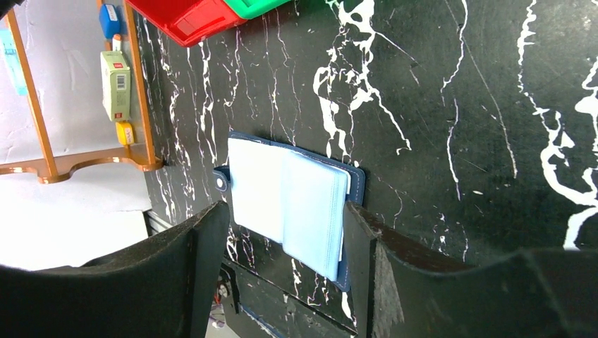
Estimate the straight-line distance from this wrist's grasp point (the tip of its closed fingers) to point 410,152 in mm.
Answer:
86

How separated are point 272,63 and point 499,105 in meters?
0.177

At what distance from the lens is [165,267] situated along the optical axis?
79 millimetres

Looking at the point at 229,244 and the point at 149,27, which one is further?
the point at 149,27

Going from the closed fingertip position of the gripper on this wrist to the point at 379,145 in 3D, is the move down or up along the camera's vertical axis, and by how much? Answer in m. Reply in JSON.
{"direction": "up", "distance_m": 0.035}

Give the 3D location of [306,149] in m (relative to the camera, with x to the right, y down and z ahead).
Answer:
(0.006, -0.018, 0.252)

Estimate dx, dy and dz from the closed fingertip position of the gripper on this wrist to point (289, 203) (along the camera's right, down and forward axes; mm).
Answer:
(-1, 9, 115)

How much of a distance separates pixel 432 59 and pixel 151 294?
164 millimetres

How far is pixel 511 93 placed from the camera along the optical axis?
0.138m

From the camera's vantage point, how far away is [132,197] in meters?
0.708

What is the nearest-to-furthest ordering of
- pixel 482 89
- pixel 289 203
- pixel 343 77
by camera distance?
pixel 482 89 < pixel 343 77 < pixel 289 203

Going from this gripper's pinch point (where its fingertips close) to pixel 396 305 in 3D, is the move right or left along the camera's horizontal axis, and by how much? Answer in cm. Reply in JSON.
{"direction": "right", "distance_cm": 3.1}

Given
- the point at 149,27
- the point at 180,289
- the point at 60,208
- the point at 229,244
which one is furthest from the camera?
the point at 60,208

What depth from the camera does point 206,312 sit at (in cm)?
11.4

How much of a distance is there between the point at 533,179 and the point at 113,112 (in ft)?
2.054

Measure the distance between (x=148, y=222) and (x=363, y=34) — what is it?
714 mm

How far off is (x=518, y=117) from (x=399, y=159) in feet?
0.217

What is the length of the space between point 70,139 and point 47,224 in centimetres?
17.6

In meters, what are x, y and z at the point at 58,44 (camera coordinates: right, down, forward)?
(-0.464, -0.245, 0.581)

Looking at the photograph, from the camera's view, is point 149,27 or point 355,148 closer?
point 355,148

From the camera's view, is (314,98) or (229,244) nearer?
(314,98)

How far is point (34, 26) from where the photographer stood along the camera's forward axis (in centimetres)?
55.1

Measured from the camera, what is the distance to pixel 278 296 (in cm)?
34.5

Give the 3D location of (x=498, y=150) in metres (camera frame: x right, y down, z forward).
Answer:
(0.096, -0.011, 0.147)

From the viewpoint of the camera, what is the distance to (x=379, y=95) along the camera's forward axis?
189 mm

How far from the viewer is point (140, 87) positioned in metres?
0.489

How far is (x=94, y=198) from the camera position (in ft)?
2.156
